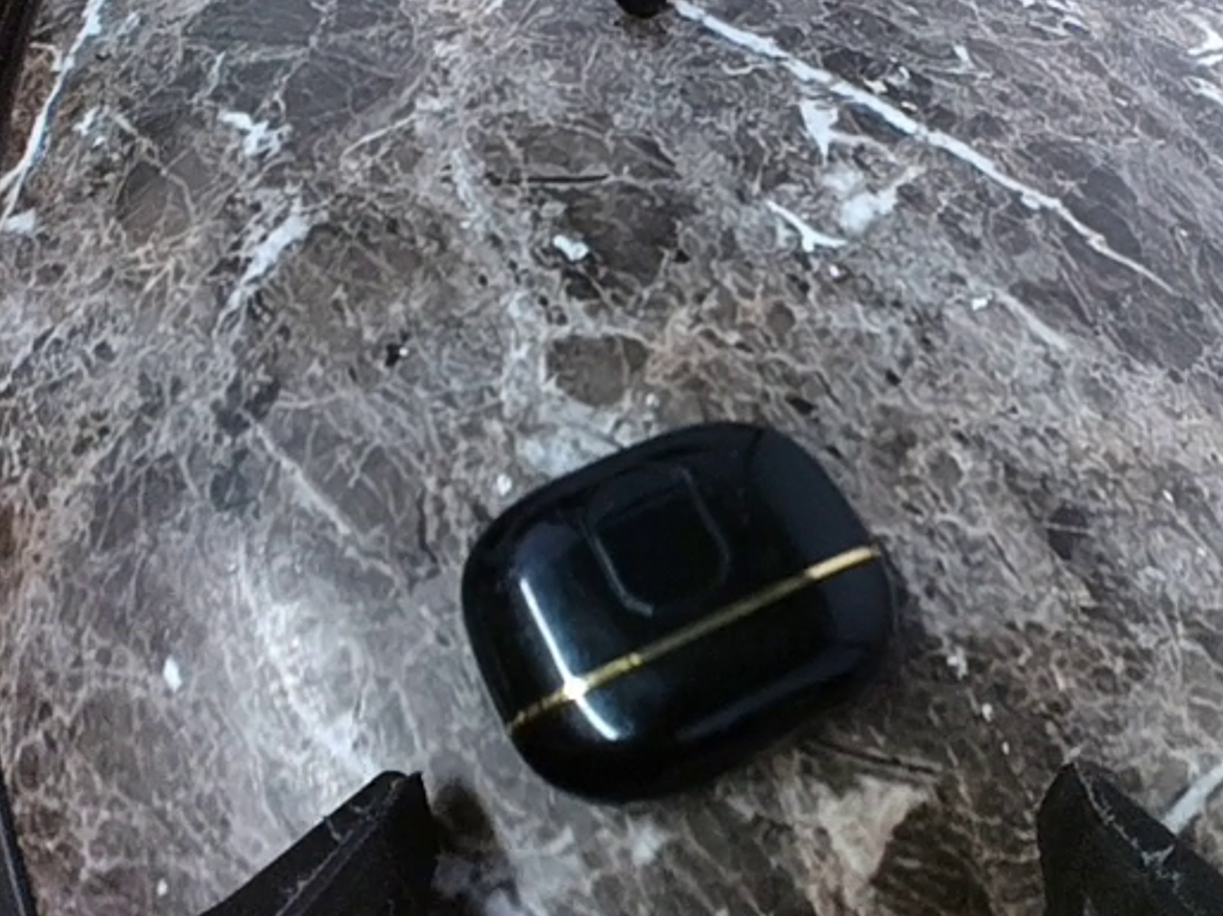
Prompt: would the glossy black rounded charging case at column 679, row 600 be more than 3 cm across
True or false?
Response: true

